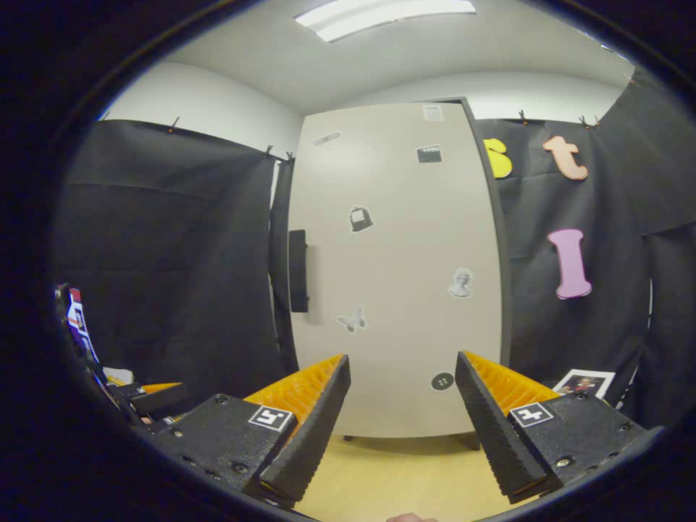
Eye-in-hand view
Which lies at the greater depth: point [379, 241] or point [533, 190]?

Point [533, 190]

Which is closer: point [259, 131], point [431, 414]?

Point [431, 414]

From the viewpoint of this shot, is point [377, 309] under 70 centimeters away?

Yes

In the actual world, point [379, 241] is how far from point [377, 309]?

12.4 centimeters

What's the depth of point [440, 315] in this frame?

32.8 centimeters

